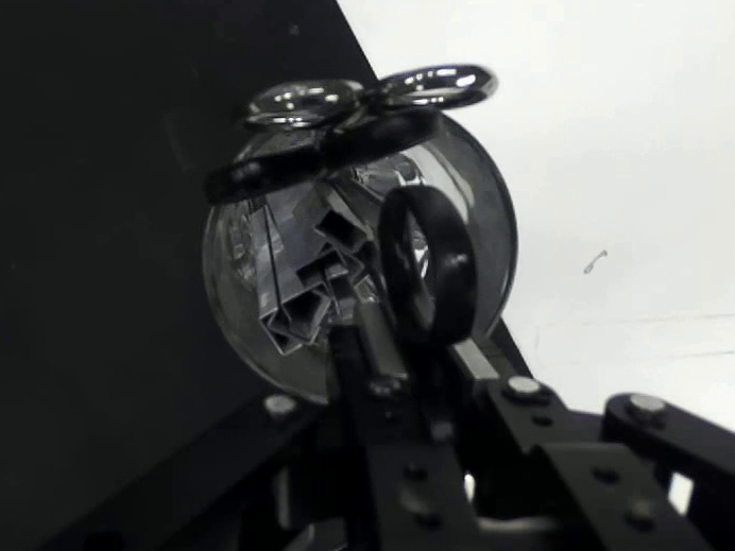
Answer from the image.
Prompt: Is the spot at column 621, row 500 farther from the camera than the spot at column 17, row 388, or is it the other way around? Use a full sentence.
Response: Checking the spot at column 621, row 500 against the spot at column 17, row 388, the farther from the camera turns out to be the spot at column 17, row 388.

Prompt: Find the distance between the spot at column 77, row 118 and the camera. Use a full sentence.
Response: The picture puts the spot at column 77, row 118 at a depth of 0.295 meters.

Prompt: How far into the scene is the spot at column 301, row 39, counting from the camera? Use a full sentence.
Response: Seen from the camera, the spot at column 301, row 39 lies at a depth of 0.307 meters.

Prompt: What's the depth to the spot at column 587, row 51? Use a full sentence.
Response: In camera coordinates, the spot at column 587, row 51 has a depth of 0.333 meters.

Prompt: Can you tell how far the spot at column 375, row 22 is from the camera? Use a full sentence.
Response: The distance from the camera to the spot at column 375, row 22 is 0.314 meters.

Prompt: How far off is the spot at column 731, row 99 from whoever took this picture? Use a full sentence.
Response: The camera sees the spot at column 731, row 99 at a depth of 0.350 meters.

